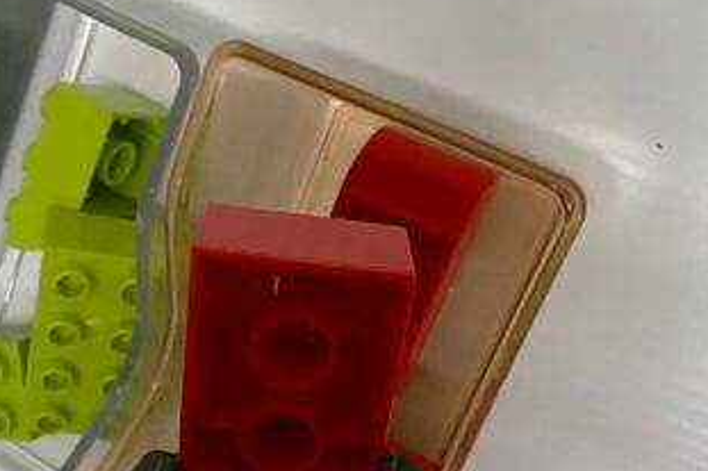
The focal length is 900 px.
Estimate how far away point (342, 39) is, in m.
0.23
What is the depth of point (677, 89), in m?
0.21
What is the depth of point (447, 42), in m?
0.23
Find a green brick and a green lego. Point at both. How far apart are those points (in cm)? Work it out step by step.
Green brick: pixel (92, 155), depth ≈ 23.1 cm
Green lego: pixel (83, 328), depth ≈ 23.3 cm
Difference across the image ≈ 4.5 cm
Depth difference = 23.3 - 23.1 = 0.2 cm
Straight-line distance = sqrt(difference across the image^2 + depth difference^2) = sqrt(4.5^2 + 0.2^2) = 4.5 cm
